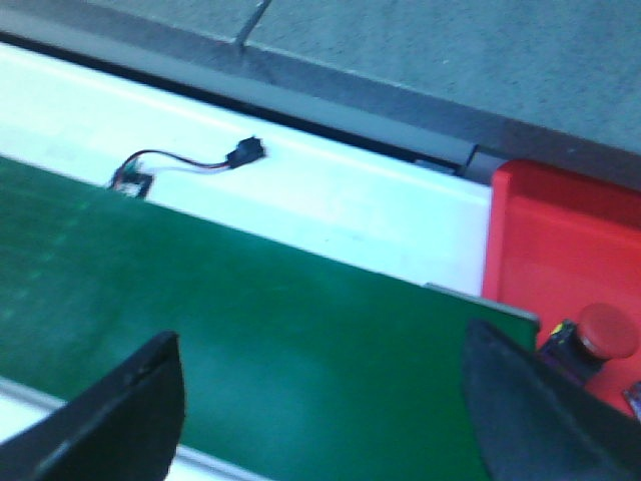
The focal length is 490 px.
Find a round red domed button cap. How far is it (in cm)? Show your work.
Location: (608, 333)
Endpoints: (608, 305), (608, 359)
Size in pixels = 359 − 305 = 54 px
True size ≈ 3.6 cm
Depth = focal length × true size ÷ size in pixels = 490 × 3.6 ÷ 54 = 32.7 cm
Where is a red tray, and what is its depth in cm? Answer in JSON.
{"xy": [564, 241], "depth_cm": 45.0}
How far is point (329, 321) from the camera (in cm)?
32.0
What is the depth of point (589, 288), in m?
0.425
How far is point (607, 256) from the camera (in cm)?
44.5
